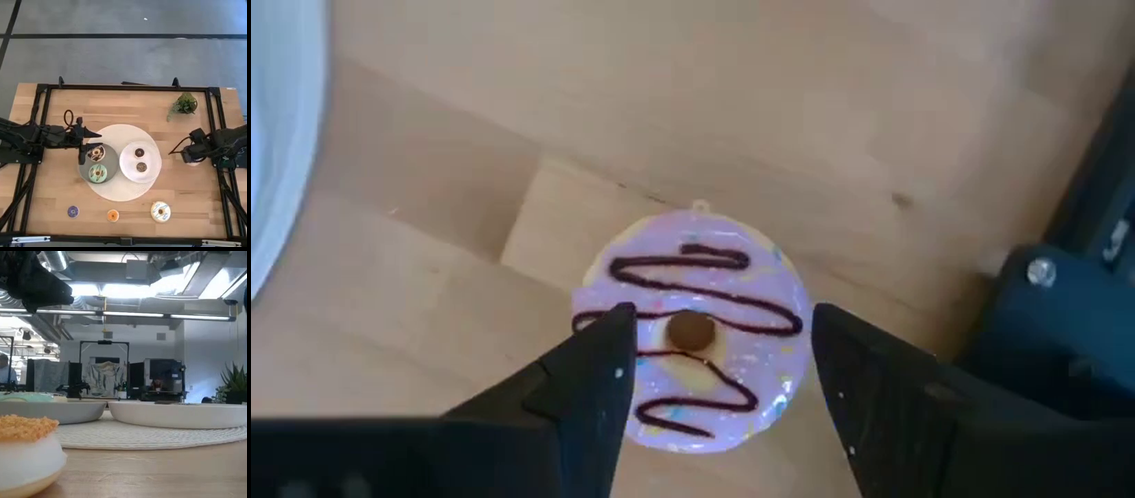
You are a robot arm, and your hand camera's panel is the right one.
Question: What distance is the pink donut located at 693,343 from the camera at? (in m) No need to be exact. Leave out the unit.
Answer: 0.15

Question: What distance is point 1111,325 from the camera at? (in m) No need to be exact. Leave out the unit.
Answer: 0.15

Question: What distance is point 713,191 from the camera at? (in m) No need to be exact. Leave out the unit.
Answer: 0.17

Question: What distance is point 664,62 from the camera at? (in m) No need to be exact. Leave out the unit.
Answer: 0.17

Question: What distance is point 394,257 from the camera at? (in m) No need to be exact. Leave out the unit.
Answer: 0.18

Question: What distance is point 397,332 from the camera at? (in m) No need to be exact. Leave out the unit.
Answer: 0.18

